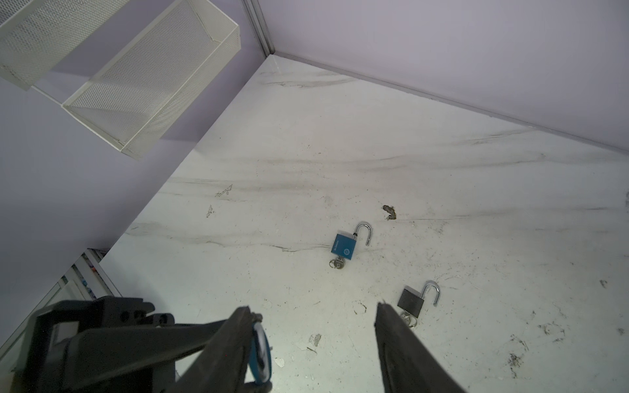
line length the black lock seen at (x=410, y=301) to the key seen at (x=338, y=263)	127 mm
measured depth of the black lock seen at (x=410, y=301)	350 mm
pixel (x=419, y=348)/pixel (x=512, y=347) farther from lens	Pixel (x=512, y=347)
pixel (x=210, y=122) vs the key seen at (x=338, y=263) closest	The key seen at (x=338, y=263)
estimated depth of pixel (x=282, y=362)	364 mm
camera range to pixel (x=476, y=241)	372 mm
